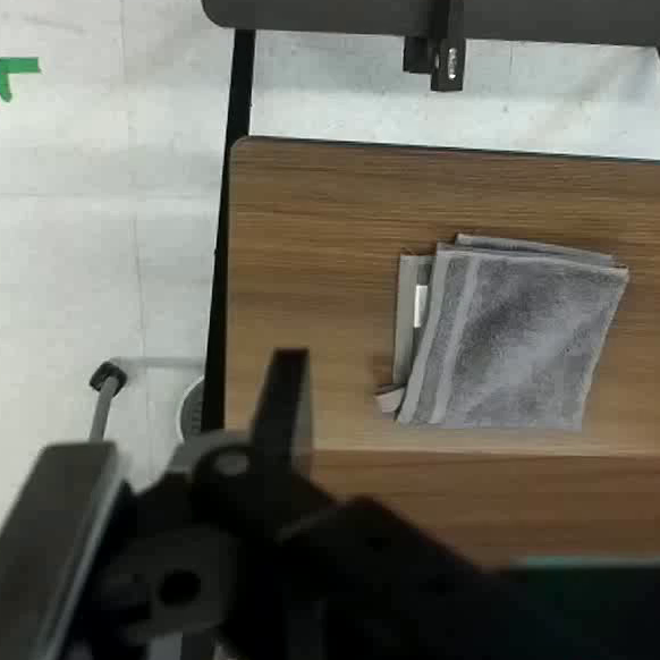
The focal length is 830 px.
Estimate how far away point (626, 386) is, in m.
0.76
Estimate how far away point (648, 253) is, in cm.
71.1
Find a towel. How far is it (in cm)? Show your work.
Pixel: (523, 293)
Endpoints: (493, 426), (537, 243)
Size in pixels = √((537 - 493)² + (426 - 243)²) = 188 px
Real size ≈ 17.2 cm
Distance from the camera = focal length × real size / size in pixels = 830 × 17.2 / 188 = 75.9 cm
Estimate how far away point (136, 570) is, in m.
0.10
